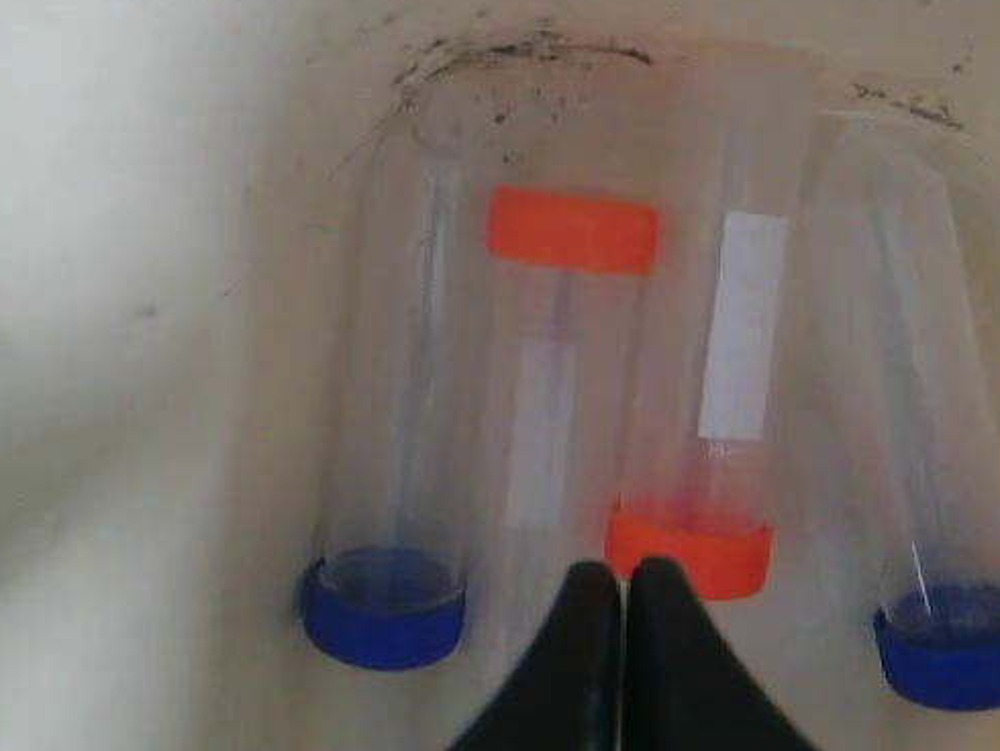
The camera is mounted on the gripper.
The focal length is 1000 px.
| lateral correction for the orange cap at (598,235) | Left 0.2 inches. |
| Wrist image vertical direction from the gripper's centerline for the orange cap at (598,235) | Up. |
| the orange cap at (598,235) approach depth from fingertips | 3.7 inches. |
